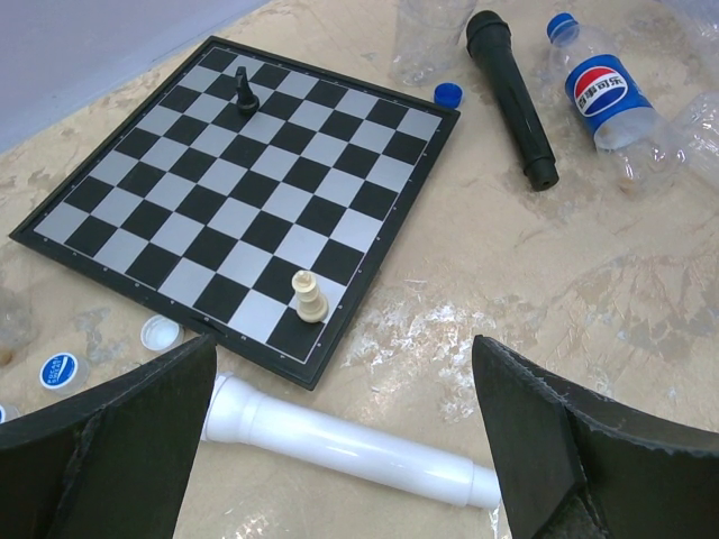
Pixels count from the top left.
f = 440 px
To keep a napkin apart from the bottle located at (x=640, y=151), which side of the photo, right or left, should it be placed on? left
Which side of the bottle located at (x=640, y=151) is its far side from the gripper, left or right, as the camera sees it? right
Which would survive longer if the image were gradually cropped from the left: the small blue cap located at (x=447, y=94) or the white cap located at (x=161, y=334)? the small blue cap
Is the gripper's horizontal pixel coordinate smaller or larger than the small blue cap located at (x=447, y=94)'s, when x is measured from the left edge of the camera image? smaller
